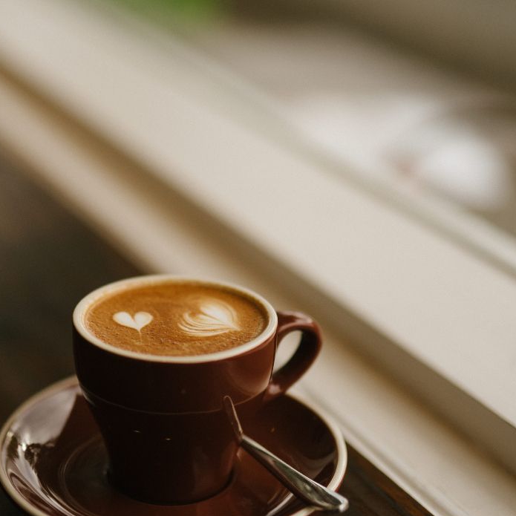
Input: From this photo, how wide is the brown ceramic mug? (Unit: inches)
Output: About 3.8 in
Input: Sanity check: how long is the cup rim located at (172, 359) really? (Unit: inches)
Output: About 3.4 in
Input: What's your best estimate of how long the espresso crema is? (Unit: inches)
Output: About 3.2 in
